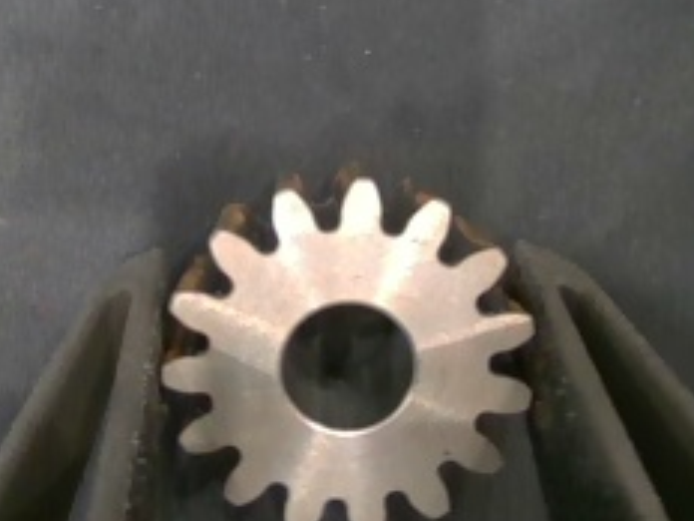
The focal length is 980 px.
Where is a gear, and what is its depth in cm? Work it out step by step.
Position in the image: (354, 294)
Endpoints: (337, 499), (364, 176)
Apparent span = √((364 - 337)² + (499 - 176)²) = 324 px
True span ≈ 3.8 cm
Depth = focal length × true span / apparent span = 980 × 3.8 / 324 = 11.5 cm
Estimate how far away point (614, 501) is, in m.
0.086
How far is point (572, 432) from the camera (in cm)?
9.6
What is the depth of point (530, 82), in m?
0.127
